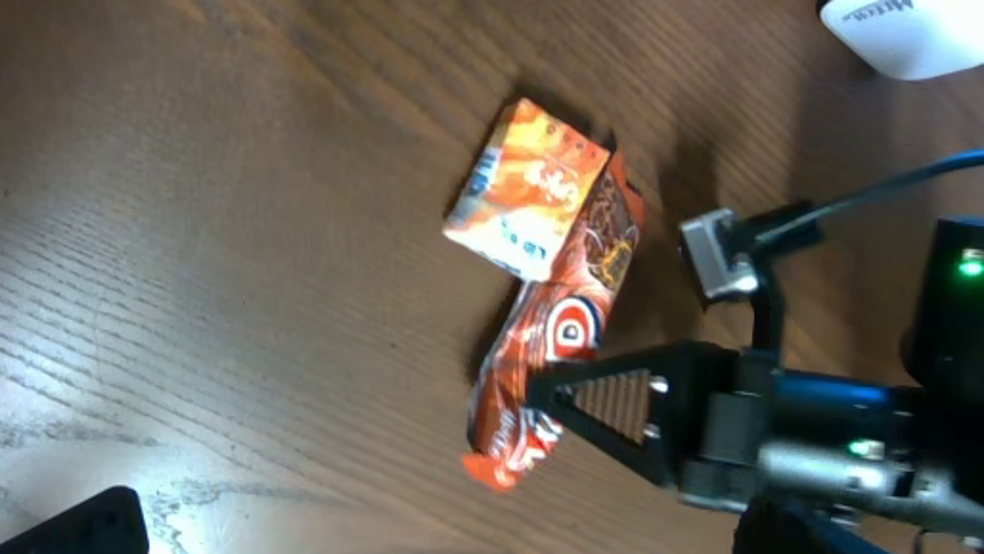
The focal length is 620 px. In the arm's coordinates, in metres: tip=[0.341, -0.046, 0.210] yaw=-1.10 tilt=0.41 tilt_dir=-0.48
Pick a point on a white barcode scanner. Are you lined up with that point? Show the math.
White barcode scanner: at (927, 14)
Where the gripper would land: (280, 278)
Gap right in the picture ≈ 0.326 m
Gap up in the picture ≈ 0.133 m
Picture right, in the arm's axes = (cos(yaw), sin(yaw)) = (cos(-1.10), sin(-1.10)) = (0.454, -0.891)
Picture up, in the arm's axes = (-sin(yaw), cos(yaw)) = (0.891, 0.454)
Move = gap right × picture right + gap up × picture up = 0.326 × (0.454, -0.891) + 0.133 × (0.891, 0.454) = (0.267, -0.230) m
New position = tip + move = (0.341, -0.046) + (0.267, -0.230) = (0.608, -0.276) m
Length of the move = √(0.267² + (-0.230)²) = 0.352 m
Lined up (within 0.02 m)? 0.352 ≥ 0.02, so no
